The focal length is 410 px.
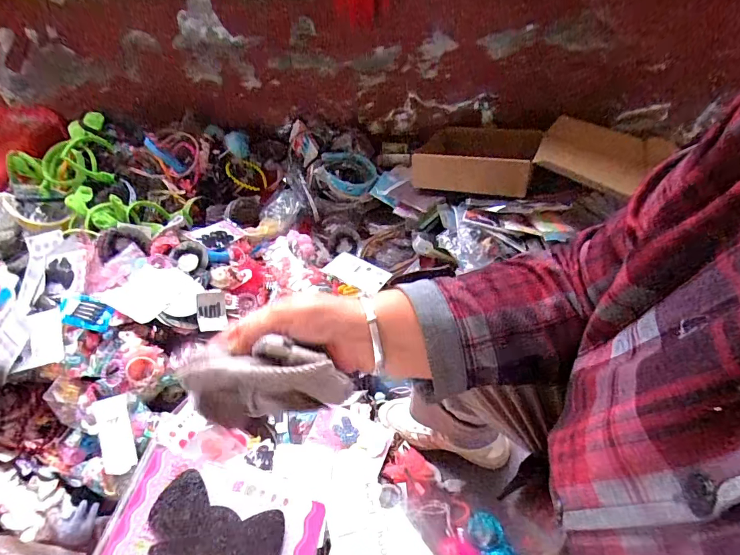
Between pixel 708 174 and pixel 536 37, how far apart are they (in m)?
1.117

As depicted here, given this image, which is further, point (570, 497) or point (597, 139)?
point (597, 139)

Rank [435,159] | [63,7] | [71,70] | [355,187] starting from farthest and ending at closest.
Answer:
[71,70] > [63,7] > [355,187] > [435,159]

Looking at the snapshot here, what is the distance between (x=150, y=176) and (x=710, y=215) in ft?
4.071

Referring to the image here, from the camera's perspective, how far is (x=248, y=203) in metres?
1.157

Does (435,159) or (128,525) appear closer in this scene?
(128,525)

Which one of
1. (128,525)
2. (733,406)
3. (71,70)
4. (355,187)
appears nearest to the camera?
(733,406)

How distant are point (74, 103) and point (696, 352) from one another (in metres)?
1.972

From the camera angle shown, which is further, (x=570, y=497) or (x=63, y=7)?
(x=63, y=7)

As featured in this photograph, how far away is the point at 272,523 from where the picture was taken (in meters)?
0.277

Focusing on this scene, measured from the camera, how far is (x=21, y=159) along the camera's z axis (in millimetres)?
1045

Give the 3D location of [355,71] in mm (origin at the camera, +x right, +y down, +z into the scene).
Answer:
(-45, -614, 1233)

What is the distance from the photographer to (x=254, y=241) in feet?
3.589

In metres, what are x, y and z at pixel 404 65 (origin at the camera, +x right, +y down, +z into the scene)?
(0.096, -0.602, 1.178)

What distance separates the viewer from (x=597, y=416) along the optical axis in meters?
0.240

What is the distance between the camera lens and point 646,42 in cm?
111.3

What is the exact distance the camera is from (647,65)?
1167mm

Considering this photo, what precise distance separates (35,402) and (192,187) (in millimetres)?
668

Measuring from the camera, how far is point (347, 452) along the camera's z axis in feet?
2.313

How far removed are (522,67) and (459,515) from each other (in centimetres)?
115.9

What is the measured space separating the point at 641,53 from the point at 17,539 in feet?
5.777

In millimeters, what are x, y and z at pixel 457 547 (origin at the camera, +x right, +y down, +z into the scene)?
(137, 424, 642)

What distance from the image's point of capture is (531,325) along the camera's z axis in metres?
0.334
